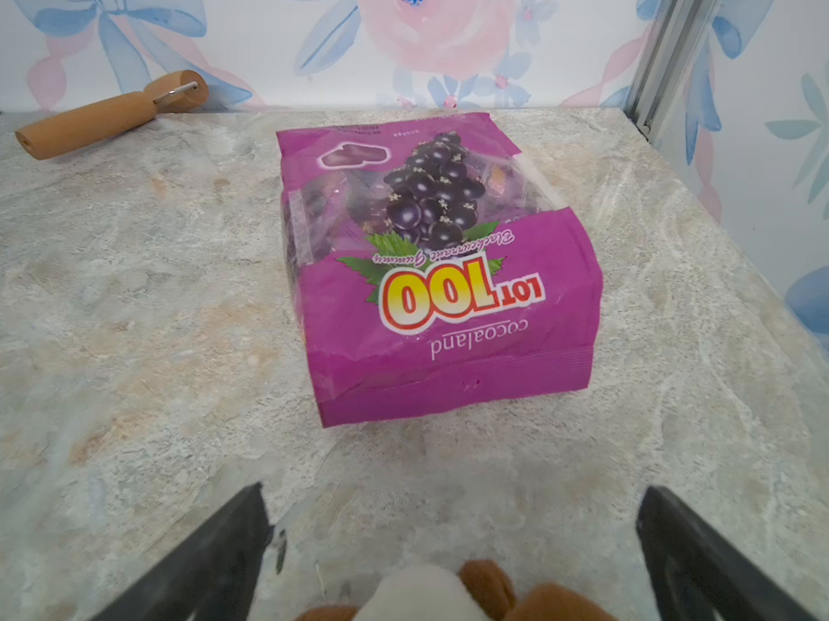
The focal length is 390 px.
From the hand camera's perspective, the wooden roller located at (175, 92) is offset from the gripper centerline by 7.8 centimetres up.
The horizontal and vertical correction to target the purple snack packet located at (446, 276) is 0.8 centimetres to the left and 1.6 centimetres up.
The side of the gripper that the wooden roller located at (175, 92) is on is the left.
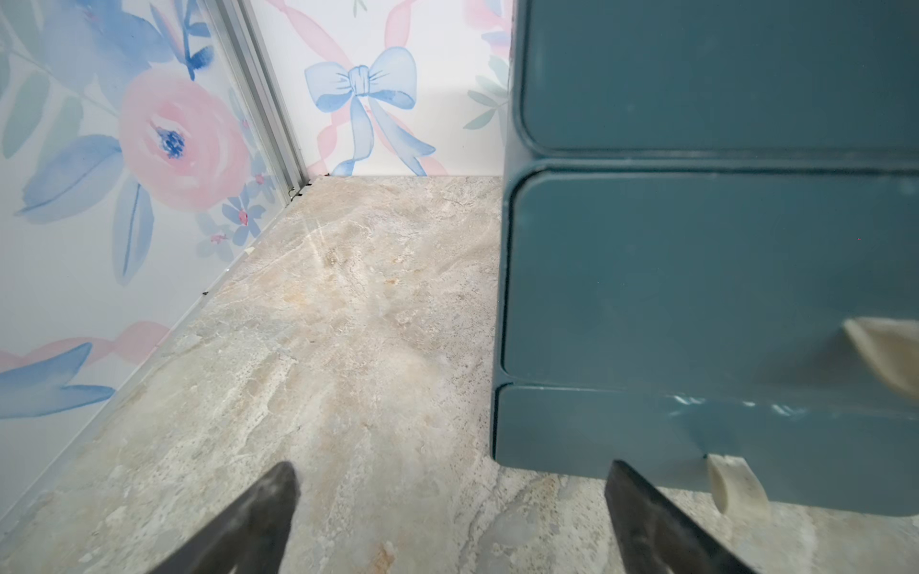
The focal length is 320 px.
From the hand camera's perspective, the top drawer located at (639, 74) is offset from the gripper centerline by 9.5 centimetres up.
The side of the gripper that the top drawer located at (639, 74) is on is the right.
